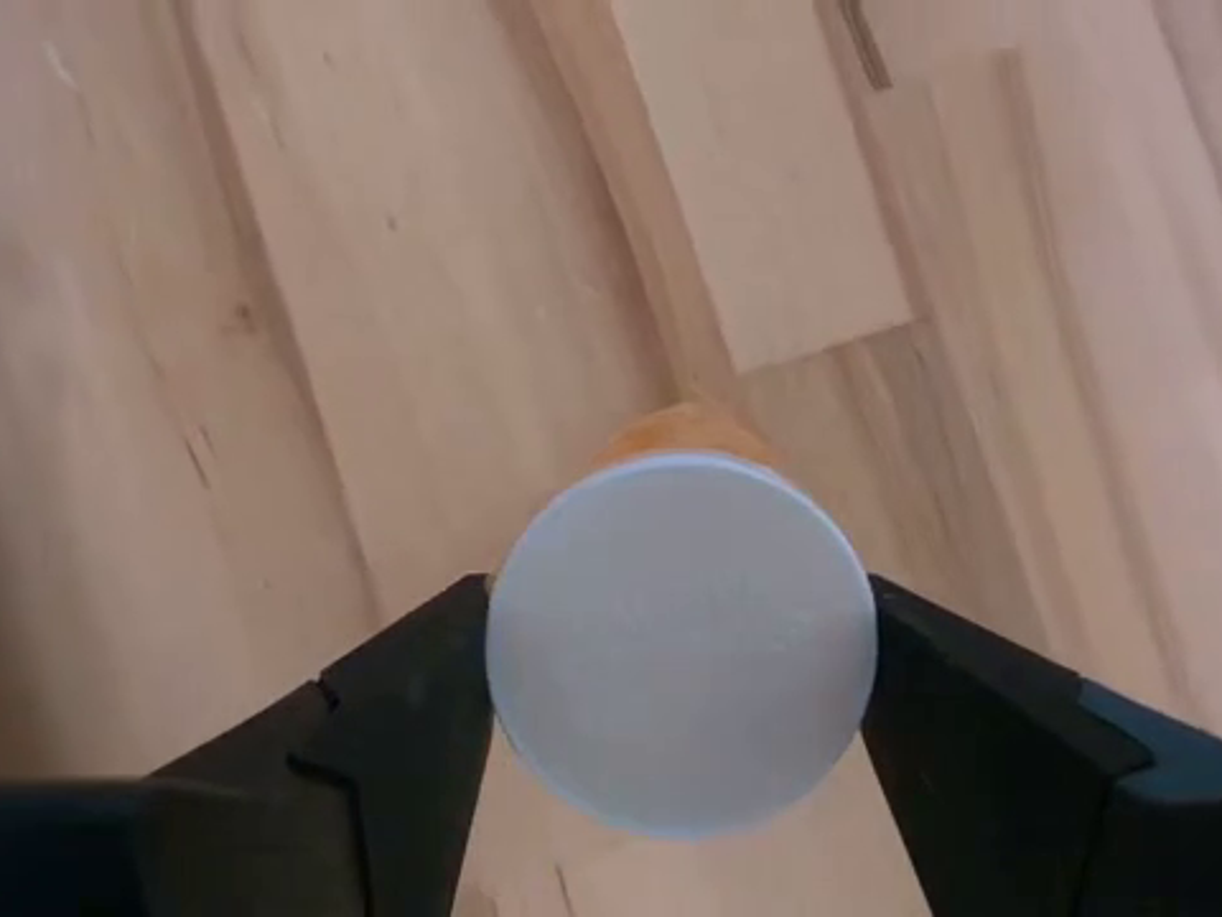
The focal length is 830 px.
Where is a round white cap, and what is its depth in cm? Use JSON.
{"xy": [686, 650], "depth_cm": 8.8}
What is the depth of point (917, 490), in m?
0.182
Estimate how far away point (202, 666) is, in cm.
18.9
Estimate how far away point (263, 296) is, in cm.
19.0
